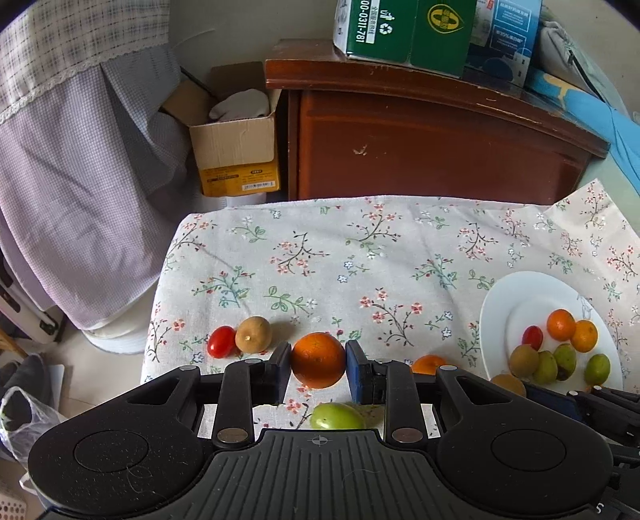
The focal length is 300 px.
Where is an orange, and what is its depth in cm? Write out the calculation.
Pixel: (319, 358)
Opposite edges: (318, 332), (318, 388)
Size in the image = 388 − 332 = 56 px
Actual size ≈ 2.8 cm
Depth = focal length × actual size ÷ size in the image = 300 × 2.8 ÷ 56 = 15.0 cm
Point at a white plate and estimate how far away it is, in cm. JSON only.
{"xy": [523, 299], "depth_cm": 25.8}
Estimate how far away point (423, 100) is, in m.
0.237
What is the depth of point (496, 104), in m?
0.234
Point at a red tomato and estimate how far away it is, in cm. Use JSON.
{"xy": [221, 343], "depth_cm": 20.7}
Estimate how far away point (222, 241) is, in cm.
29.1
